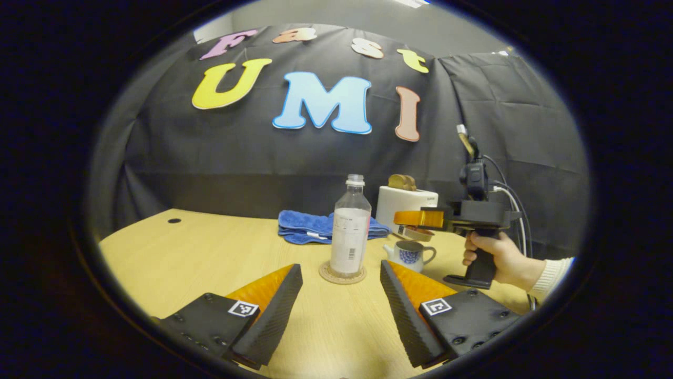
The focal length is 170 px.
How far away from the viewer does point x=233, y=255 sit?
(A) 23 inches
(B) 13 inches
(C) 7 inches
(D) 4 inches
(B) 13 inches
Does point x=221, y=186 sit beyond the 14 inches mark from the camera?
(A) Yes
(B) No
(A) Yes
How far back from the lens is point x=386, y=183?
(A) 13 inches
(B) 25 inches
(B) 25 inches
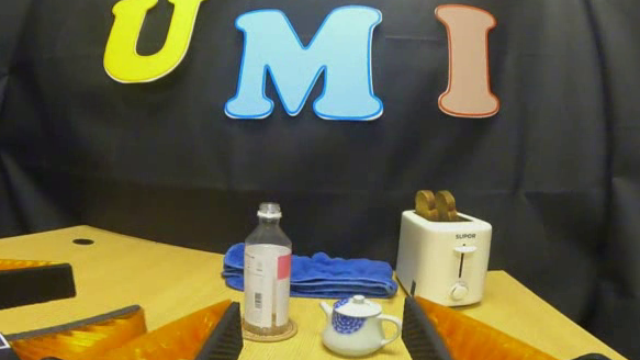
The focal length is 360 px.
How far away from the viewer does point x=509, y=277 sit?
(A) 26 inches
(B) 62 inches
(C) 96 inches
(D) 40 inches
(A) 26 inches
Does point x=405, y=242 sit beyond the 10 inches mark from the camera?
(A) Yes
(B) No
(A) Yes
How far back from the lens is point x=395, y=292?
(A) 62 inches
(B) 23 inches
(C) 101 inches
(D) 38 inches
(B) 23 inches
